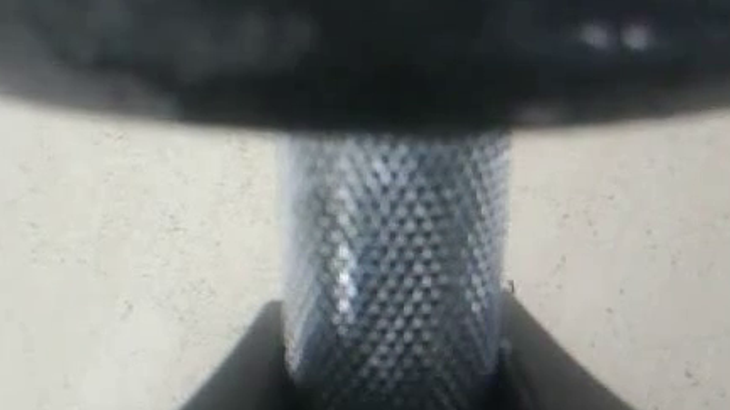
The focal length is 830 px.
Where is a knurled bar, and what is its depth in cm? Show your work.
Position in the image: (394, 294)
Opposite edges: (291, 380), (489, 383)
Size in pixels = √((489 - 291)² + (383 - 380)²) = 198 px
Actual size ≈ 2.3 cm
Distance from the camera = focal length · actual size / size in pixels = 830 · 2.3 / 198 = 9.6 cm
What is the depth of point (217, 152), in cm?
26.4
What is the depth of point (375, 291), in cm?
9.0
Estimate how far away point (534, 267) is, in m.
0.21
